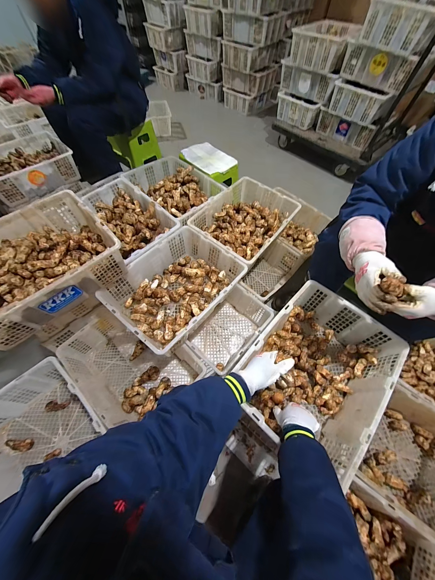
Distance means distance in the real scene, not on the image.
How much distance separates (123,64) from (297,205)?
1257 millimetres

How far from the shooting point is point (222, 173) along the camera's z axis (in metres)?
1.23

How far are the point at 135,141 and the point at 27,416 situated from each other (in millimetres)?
1815

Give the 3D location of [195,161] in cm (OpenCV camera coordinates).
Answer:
(-13.0, -77.7, 127.0)

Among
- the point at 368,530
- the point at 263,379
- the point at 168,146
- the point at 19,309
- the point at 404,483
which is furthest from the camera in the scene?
the point at 168,146

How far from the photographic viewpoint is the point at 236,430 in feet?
2.78

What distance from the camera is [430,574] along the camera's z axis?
1.735ft

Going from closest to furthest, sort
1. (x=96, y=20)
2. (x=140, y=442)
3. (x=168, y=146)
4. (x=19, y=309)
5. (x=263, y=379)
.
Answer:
1. (x=140, y=442)
2. (x=263, y=379)
3. (x=19, y=309)
4. (x=96, y=20)
5. (x=168, y=146)

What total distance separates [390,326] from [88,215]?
1.12 m

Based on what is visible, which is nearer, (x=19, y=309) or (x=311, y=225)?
(x=19, y=309)

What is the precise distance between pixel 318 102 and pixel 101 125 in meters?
1.62

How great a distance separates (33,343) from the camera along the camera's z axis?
0.96 m

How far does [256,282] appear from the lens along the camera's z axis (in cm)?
119.9

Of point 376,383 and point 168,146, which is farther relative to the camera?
point 168,146

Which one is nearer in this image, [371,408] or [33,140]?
[371,408]

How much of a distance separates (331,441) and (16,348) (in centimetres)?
130.3

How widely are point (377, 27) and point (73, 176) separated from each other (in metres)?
2.00

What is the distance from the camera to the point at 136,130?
1508 millimetres

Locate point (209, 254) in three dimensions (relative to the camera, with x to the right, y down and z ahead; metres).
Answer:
(-0.036, -0.161, 0.969)

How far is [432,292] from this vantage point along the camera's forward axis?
1.534 ft

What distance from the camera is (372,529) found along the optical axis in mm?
642

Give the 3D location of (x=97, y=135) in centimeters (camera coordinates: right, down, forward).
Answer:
(-74.8, -96.6, 131.5)

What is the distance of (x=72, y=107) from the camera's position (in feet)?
3.81
